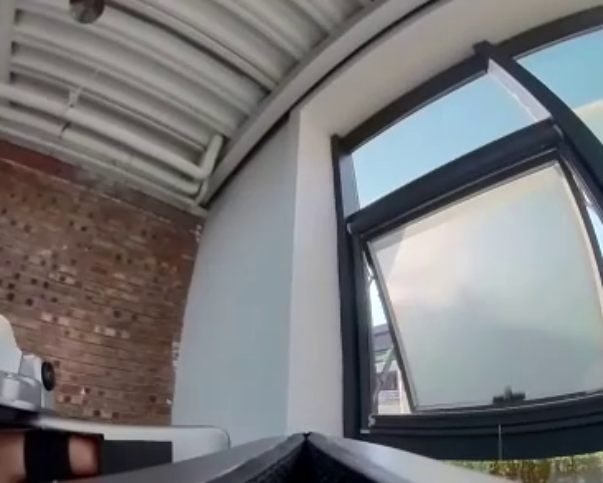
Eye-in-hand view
> The spot at pixel (118,465) and the spot at pixel (491,116): distance in inches? A rough figure will do. Leave out the unit.
54
> Which is at less depth: the spot at pixel (255,222) or the spot at pixel (235,311)?
spot at pixel (235,311)
> The spot at pixel (235,311) is how far from the spot at pixel (185,416) in inches? A rough figure will do. Leave out the unit.
26
> Is it the spot at pixel (118,465) or the spot at pixel (131,243) that's closer to the camera?
spot at pixel (118,465)
> So how far away from us is the spot at pixel (395,382) in this picture in inches? A rough figure will do. Leave out the unit.
34
> In this picture, how far from the camera is the spot at pixel (491,116) in inches? A rough figure will do. Leave out the unit.
36
